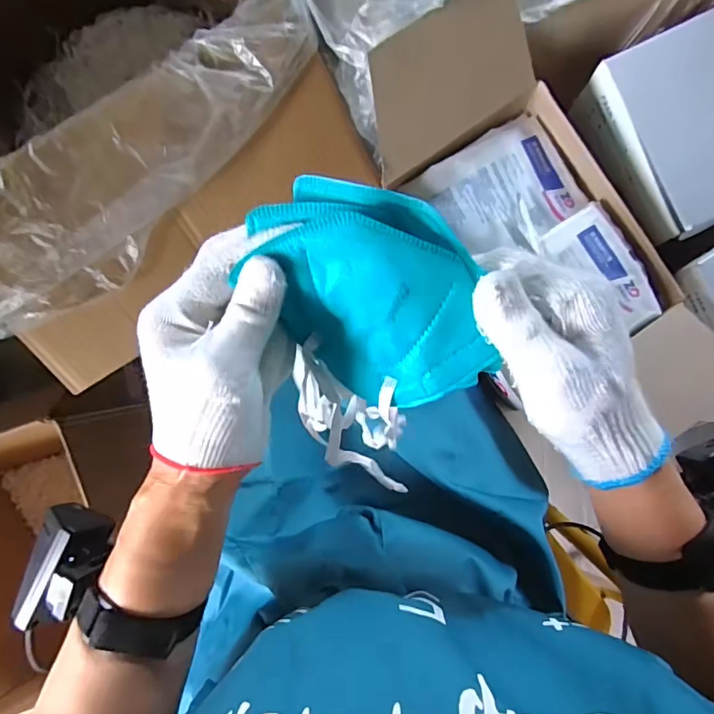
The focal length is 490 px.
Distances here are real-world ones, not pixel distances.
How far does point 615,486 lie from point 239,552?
0.945 ft

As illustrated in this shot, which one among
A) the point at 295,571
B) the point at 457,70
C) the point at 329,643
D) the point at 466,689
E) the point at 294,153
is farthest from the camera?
the point at 294,153

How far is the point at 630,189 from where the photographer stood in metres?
0.54

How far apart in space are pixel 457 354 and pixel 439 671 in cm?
16.1

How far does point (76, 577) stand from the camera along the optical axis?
0.893 feet

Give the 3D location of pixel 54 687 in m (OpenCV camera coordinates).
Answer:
(-0.173, 0.191, 0.272)

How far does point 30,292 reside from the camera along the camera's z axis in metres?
0.50

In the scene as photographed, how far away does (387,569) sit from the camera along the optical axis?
0.36m

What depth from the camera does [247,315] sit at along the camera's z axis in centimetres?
24.7

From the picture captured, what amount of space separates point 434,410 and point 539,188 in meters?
0.26

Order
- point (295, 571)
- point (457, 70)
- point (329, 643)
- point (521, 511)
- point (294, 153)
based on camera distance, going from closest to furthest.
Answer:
point (329, 643)
point (295, 571)
point (521, 511)
point (457, 70)
point (294, 153)

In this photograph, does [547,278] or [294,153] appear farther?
[294,153]

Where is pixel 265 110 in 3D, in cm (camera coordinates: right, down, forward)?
(-8.3, -22.7, 51.6)

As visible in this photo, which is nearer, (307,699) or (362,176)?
(307,699)

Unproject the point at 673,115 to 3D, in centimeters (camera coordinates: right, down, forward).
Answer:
(32.8, -24.4, 52.4)

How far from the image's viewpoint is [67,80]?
2.715 ft

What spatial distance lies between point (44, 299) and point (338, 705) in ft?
1.50

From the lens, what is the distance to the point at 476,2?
0.47 metres

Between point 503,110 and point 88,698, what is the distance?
59.4 centimetres

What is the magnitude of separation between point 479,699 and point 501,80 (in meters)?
0.53

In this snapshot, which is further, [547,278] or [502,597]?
[502,597]

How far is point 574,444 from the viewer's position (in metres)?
0.25

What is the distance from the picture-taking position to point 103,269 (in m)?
0.51
